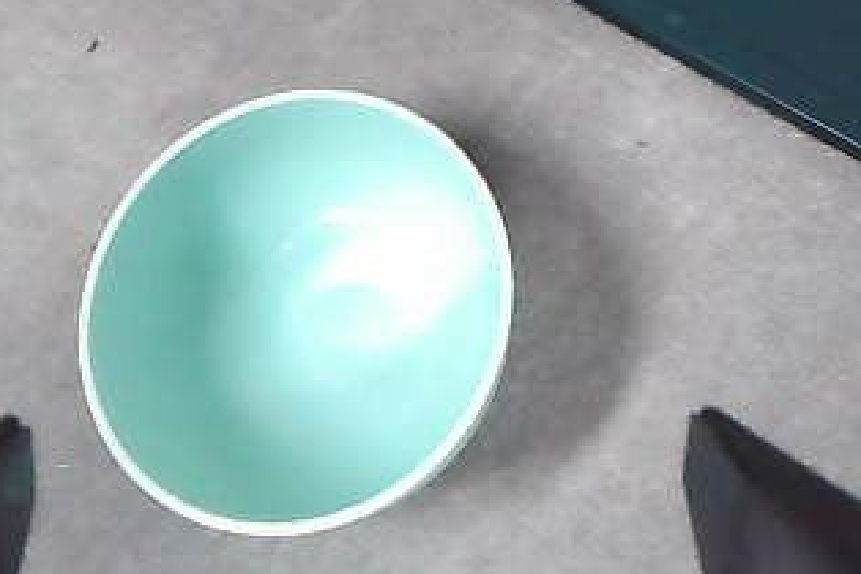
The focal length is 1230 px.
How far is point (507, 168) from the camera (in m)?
0.379
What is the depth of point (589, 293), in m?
0.356
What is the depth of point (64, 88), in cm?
44.0
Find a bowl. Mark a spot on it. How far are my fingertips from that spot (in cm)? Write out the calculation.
Where the fingertips would meet: pixel (367, 453), depth: about 12.3 cm
Bowl: pixel (296, 304), depth: about 37.7 cm
Ahead = object depth - fingertip depth = 37.7 - 12.3 = 25.4 cm
Right of the fingertips: about -2.0 cm
Down from the fingertips: about 1.6 cm
Total distance = sqrt(ahead^2 + right^2 + down^2) = sqrt(25.4^2 + (-2.0)^2 + 1.6^2) = 25.5 cm
